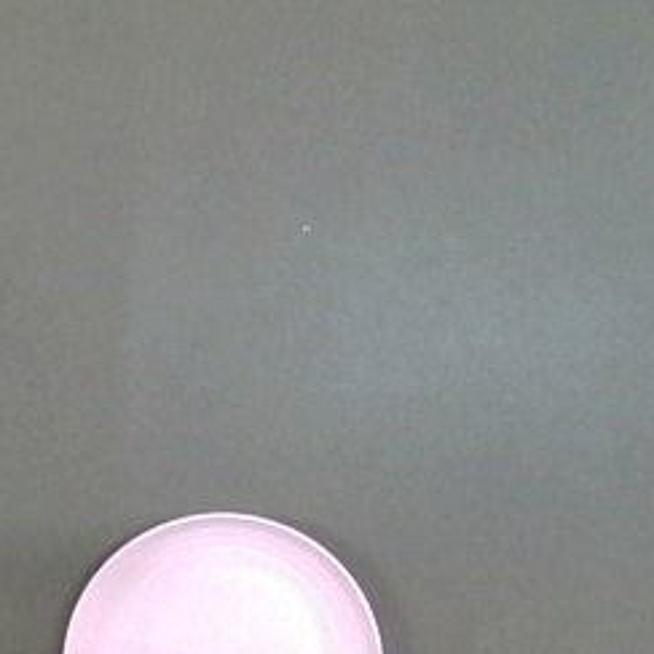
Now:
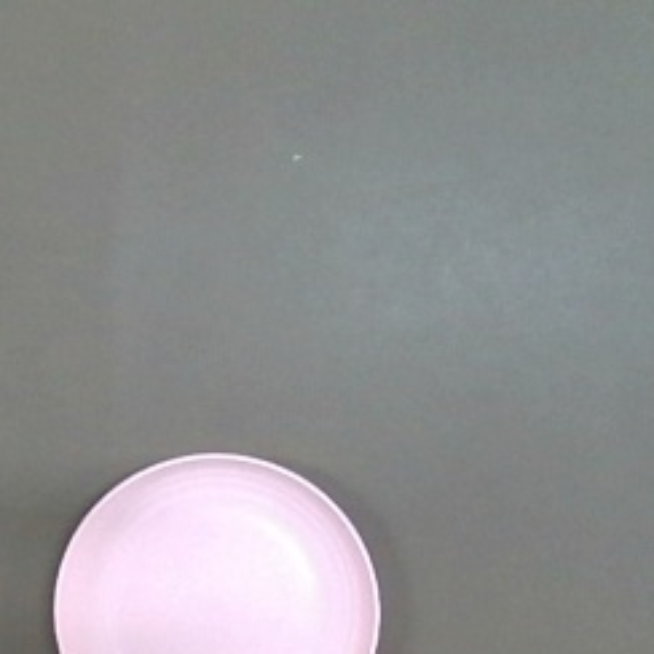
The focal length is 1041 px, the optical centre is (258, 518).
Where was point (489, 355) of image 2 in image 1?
[491, 419]
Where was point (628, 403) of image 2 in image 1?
[626, 467]
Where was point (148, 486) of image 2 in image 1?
[157, 544]
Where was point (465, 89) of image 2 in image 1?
[468, 166]
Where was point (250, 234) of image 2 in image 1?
[260, 301]
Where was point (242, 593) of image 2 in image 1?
[248, 650]
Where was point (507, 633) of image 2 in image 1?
out of view
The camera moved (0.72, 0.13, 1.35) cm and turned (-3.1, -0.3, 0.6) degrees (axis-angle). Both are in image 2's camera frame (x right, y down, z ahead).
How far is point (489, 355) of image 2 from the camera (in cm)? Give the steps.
In image 1: (491, 419)
Lens distortion: small
Without the rotation = (491, 419) rotated by (3.1, 0.3, -0.6) degrees = (497, 359)
Parallax in x = 497 - 489 = 8 px, too small to triangulate
Estimated depth: about 62.6 cm
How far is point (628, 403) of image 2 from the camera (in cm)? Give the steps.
In image 1: (626, 467)
Lens distortion: small
Without the rotation = (626, 467) rotated by (3.1, 0.3, -0.6) degrees = (633, 406)
Parallax in x = 633 - 628 = 5 px, too small to triangulate
Estimated depth: about 62.9 cm
